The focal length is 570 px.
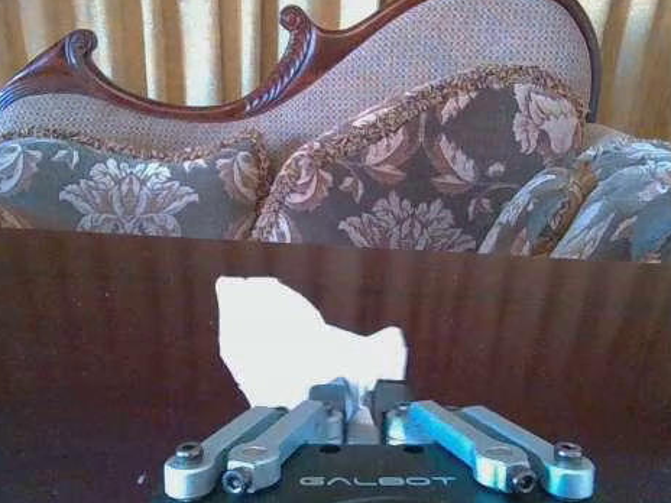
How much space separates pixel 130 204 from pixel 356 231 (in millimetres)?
538

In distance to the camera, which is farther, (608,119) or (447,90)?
(608,119)

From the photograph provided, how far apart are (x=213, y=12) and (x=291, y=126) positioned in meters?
0.722

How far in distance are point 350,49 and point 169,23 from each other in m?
0.816

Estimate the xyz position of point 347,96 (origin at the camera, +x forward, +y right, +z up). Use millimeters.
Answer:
(1469, 32, 401)

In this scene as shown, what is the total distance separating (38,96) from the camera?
1505mm

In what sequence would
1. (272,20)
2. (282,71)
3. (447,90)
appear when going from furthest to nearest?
(272,20), (282,71), (447,90)

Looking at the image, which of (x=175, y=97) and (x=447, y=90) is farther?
(x=175, y=97)

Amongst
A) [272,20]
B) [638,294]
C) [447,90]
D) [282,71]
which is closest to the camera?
[638,294]

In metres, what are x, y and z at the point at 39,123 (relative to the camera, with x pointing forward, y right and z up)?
(1.479, -0.776, 0.337)

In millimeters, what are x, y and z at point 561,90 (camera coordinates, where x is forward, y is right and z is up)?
(1272, 506, 361)

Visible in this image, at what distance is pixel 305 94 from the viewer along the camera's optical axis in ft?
4.967

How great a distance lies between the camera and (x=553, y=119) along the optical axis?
4.121 ft

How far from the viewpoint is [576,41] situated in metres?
1.432

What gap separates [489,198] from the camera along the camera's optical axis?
128.2 cm

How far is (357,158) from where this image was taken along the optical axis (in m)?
1.300

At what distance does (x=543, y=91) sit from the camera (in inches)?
49.36

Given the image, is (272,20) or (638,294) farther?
(272,20)

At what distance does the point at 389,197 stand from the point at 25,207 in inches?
33.28

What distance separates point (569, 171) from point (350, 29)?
700 millimetres

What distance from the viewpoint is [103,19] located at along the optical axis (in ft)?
6.395

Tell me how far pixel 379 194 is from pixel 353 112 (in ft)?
0.918

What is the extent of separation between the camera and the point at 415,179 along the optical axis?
1294 mm
